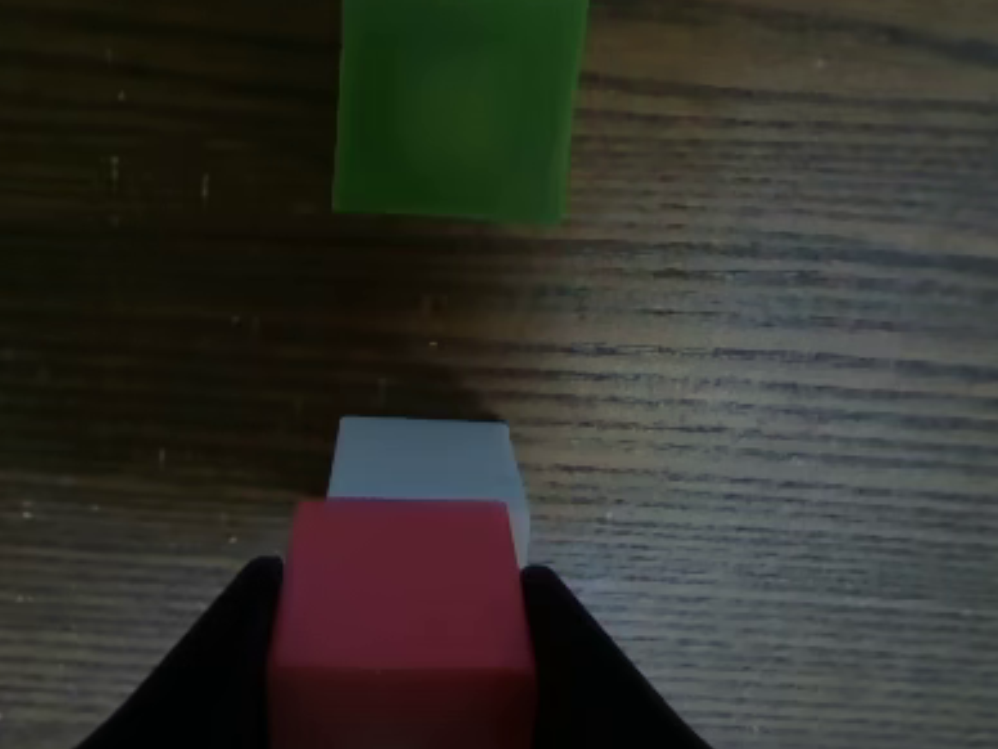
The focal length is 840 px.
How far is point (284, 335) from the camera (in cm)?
12.6
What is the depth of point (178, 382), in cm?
12.8
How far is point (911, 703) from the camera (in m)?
0.144
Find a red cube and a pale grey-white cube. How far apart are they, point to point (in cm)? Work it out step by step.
Red cube: at (405, 585), depth ≈ 8.6 cm
Pale grey-white cube: at (428, 462), depth ≈ 11.9 cm
Difference across the image ≈ 0.8 cm
Depth difference = 11.9 - 8.6 = 3.3 cm
Distance = √(difference across the image² + depth difference²) = √(0.8² + 3.3²) = 3.4 cm
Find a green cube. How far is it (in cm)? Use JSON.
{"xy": [459, 93], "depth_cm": 9.0}
